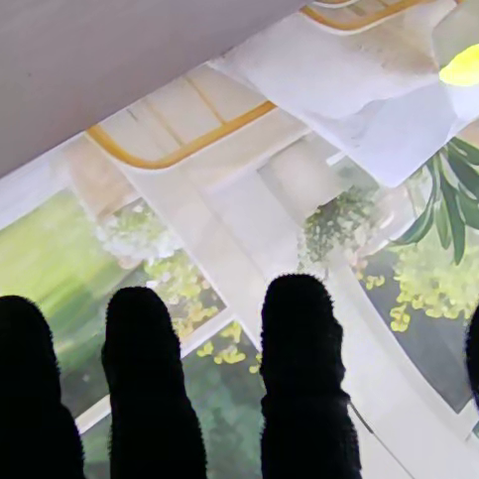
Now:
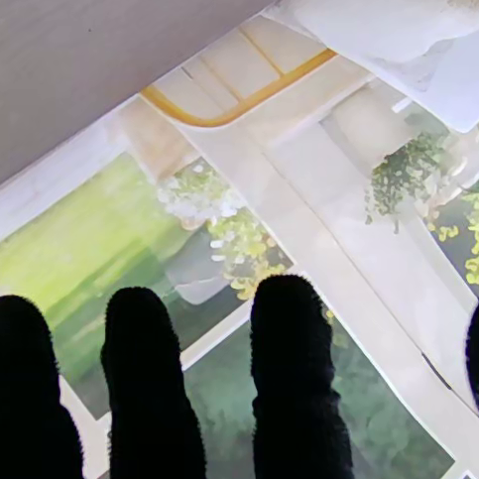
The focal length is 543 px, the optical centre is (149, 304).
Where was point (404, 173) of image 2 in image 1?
[335, 223]
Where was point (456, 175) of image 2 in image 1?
[384, 227]
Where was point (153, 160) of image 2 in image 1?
[93, 198]
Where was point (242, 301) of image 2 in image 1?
hidden
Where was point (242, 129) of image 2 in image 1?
[182, 173]
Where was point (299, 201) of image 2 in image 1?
[235, 246]
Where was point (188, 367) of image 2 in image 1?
hidden
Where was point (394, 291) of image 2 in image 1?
hidden
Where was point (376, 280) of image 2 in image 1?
hidden
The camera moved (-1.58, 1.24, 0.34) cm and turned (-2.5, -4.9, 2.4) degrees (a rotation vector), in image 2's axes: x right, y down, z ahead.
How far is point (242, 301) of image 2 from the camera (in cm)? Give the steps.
Match in image 1: hidden, so can't triangulate
Estimated depth ≈ 46.3 cm
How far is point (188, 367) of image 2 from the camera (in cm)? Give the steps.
Match in image 1: hidden, so can't triangulate
Estimated depth ≈ 44.7 cm
